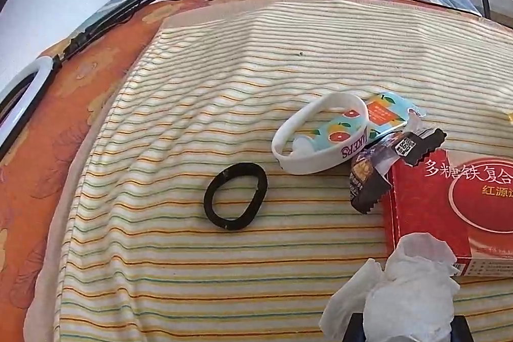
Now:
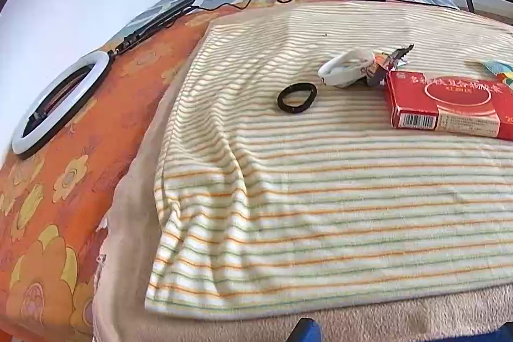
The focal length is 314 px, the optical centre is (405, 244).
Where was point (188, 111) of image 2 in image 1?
[94, 197]
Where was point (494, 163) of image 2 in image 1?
out of view
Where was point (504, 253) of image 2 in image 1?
out of view
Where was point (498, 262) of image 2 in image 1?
out of view
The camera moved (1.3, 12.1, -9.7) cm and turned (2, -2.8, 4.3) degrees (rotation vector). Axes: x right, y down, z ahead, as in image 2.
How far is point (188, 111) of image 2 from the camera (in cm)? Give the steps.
Match in image 1: (94, 197)
Lens distortion: too large to triangulate
Estimated depth ≈ 23.5 cm
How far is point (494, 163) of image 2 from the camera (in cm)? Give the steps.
Match in image 1: out of view, so can't triangulate
Estimated depth ≈ 26.0 cm
